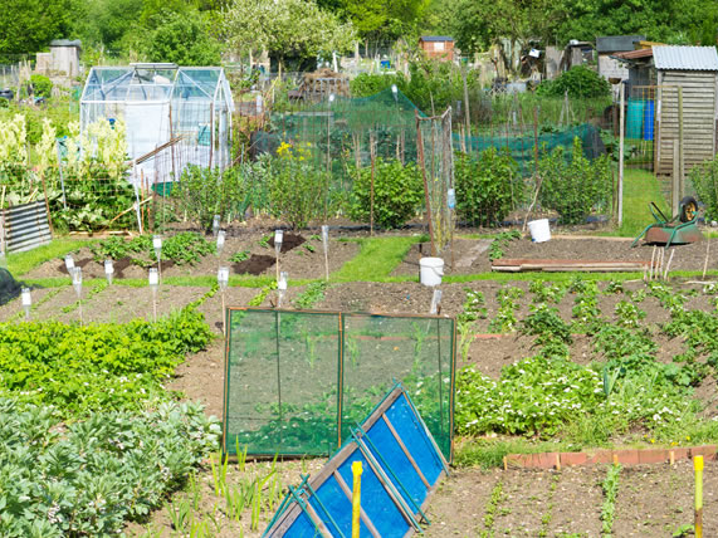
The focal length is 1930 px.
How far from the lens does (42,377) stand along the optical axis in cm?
1379

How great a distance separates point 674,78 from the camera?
3065cm

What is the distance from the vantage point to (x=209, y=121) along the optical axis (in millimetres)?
29611

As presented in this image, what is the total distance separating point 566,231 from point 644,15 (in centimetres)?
3008

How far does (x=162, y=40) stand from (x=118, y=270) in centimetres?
4265

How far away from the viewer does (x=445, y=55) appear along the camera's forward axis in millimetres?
64742

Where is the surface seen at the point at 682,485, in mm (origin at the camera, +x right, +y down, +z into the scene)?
(1832, 1240, 10863)

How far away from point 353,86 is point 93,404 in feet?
108

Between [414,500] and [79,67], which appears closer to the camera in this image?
[414,500]

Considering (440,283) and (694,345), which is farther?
(440,283)

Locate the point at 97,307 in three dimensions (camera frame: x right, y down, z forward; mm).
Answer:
(-2452, 365, 18948)

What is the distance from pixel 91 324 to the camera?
1570 cm

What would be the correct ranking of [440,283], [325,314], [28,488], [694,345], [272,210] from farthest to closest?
[272,210]
[440,283]
[694,345]
[325,314]
[28,488]

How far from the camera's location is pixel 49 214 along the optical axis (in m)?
25.1

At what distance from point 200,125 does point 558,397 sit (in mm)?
17672

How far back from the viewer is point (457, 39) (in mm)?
62238

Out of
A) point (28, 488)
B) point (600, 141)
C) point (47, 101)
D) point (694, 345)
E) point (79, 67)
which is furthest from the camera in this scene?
point (79, 67)

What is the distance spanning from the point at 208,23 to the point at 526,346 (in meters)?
49.9

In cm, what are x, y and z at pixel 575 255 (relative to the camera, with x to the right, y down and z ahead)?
(241, -15, 2149)

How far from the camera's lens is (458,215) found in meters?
25.1

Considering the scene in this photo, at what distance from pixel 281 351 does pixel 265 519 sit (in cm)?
131

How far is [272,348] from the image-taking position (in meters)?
11.7

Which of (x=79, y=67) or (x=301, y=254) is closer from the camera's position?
(x=301, y=254)
